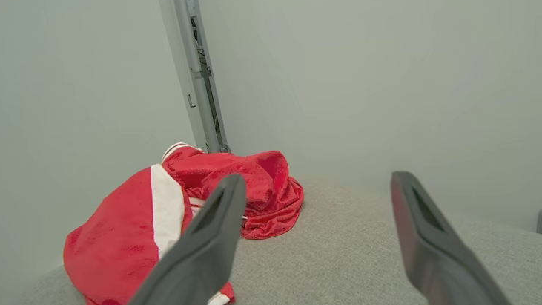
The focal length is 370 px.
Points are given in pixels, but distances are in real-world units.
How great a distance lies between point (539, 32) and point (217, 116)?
1006mm

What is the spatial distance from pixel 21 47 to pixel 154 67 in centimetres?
27.0

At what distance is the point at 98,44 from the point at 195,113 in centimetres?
32.6

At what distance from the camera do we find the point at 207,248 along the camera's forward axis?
86mm

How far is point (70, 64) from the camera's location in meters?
0.82

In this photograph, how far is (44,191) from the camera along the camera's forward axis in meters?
0.82

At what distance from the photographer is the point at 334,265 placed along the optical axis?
376 mm

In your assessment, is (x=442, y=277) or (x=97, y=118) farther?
(x=97, y=118)

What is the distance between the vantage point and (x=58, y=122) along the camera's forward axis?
82.0 cm

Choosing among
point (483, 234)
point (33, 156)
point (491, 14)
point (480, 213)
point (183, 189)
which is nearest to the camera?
point (483, 234)

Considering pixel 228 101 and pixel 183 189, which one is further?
pixel 228 101

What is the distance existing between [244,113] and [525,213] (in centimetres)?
83.8

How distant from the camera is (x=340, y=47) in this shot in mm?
853

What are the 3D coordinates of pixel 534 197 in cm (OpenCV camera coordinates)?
(49.5, 8.5, 64.0)

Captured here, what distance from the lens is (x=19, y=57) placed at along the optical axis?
2.488 feet

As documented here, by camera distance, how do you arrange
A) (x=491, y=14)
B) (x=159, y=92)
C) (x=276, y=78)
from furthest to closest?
(x=276, y=78) → (x=159, y=92) → (x=491, y=14)

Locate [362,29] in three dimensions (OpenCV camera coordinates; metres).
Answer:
(0.203, -0.272, 0.794)

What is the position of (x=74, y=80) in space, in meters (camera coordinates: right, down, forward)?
(-0.420, -0.155, 0.825)

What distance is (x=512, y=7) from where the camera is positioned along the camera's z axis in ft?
1.87

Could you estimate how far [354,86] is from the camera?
0.86 metres

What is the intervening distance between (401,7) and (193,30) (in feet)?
2.47

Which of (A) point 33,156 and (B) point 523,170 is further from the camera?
(A) point 33,156

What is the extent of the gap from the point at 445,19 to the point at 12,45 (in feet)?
2.74
